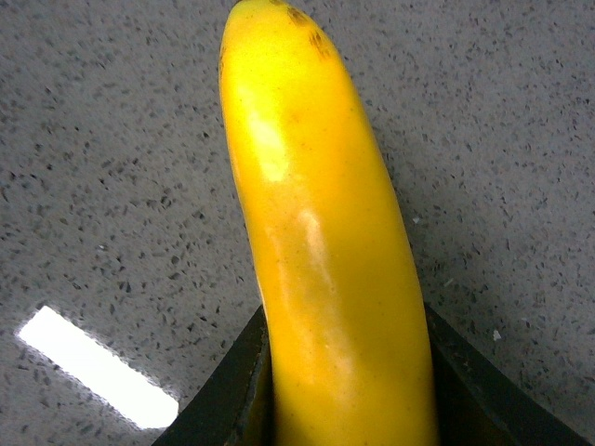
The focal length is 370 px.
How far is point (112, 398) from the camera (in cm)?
10.9
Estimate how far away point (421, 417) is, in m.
0.071
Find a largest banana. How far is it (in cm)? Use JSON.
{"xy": [336, 268], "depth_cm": 7.2}
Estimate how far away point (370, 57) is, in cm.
14.7
